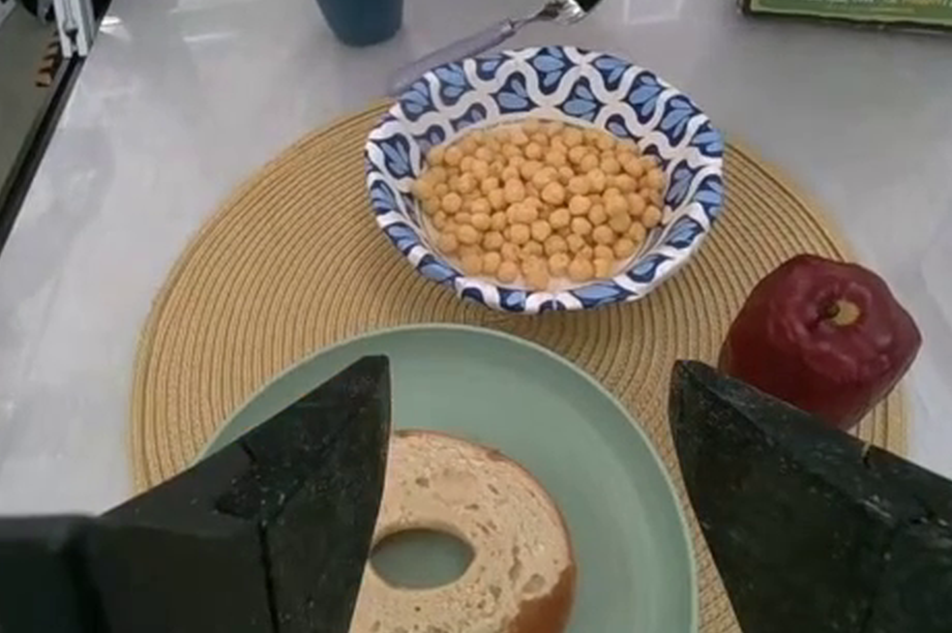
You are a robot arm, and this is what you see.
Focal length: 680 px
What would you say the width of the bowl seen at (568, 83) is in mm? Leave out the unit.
170
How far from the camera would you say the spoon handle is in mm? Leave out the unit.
469
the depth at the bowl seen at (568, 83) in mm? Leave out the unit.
389
